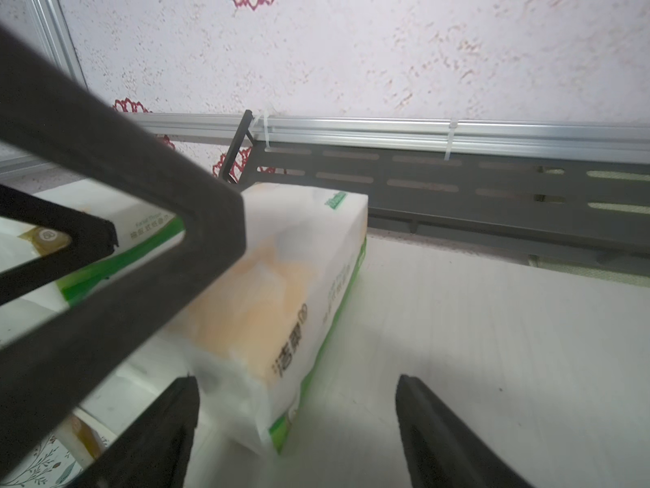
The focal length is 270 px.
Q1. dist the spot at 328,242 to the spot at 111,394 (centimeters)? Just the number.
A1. 12.2

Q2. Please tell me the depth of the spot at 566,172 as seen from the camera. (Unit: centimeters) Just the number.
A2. 29.8

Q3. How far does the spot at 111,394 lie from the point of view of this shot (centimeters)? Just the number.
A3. 11.9

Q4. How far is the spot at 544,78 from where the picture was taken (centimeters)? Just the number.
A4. 31.0

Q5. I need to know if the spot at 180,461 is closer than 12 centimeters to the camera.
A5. yes

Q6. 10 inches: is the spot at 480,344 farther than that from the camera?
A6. no

